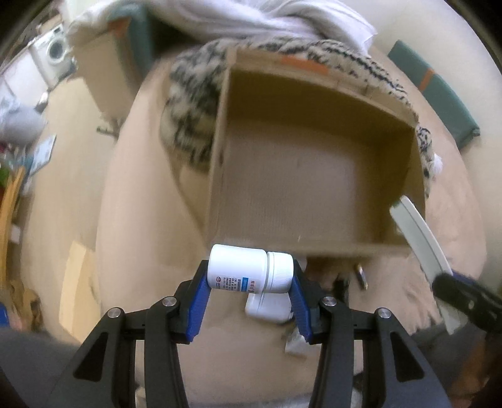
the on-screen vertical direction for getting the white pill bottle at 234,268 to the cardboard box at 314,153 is up
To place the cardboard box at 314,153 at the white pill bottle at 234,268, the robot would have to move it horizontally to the left in the image.
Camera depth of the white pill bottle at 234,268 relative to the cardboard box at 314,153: closer.
